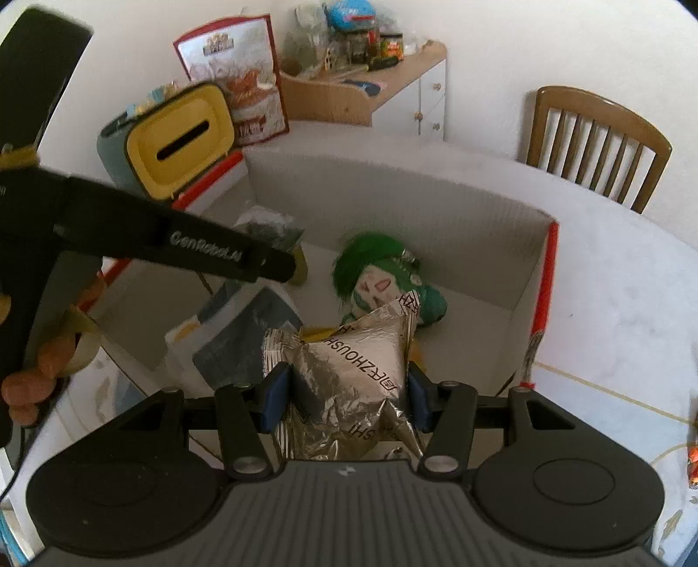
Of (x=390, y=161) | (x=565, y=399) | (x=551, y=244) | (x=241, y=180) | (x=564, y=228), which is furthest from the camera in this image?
(x=390, y=161)

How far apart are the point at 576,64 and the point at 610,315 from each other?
33.62 inches

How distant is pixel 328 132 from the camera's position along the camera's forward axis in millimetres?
488

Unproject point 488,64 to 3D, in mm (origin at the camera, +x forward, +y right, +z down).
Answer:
(742, 432, -683)

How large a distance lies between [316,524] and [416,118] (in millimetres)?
809

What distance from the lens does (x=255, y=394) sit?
9.7 centimetres

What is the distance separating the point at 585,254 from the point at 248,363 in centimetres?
35.0

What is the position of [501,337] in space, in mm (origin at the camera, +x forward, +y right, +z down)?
(241, 126, 38)

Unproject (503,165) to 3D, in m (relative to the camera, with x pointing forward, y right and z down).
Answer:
(0.389, 0.218, -0.172)

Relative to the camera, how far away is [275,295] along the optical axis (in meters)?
0.251

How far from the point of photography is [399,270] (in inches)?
9.67

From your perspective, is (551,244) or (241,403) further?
(551,244)

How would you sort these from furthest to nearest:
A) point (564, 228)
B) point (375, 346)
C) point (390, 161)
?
point (390, 161) > point (564, 228) > point (375, 346)

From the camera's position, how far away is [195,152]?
1.334 ft

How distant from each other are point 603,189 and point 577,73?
1.195ft

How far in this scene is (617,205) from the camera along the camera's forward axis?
1.072ft

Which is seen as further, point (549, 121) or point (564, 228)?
point (549, 121)

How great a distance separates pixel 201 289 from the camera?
0.284m

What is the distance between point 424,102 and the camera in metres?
0.714

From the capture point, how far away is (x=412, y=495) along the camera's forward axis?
0.155ft

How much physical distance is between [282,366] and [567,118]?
98.9 centimetres

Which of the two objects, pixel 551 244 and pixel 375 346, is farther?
pixel 551 244

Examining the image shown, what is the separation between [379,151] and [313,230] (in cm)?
20.4
